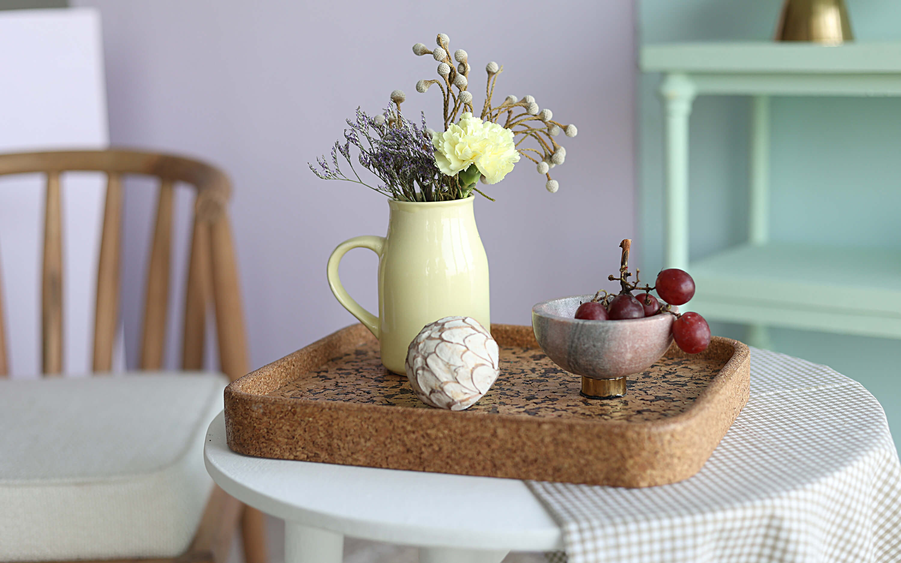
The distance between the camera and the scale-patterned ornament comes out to 42.3 in.
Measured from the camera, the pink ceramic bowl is 42.1 in away.
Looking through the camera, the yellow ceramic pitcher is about 46.8 in away.
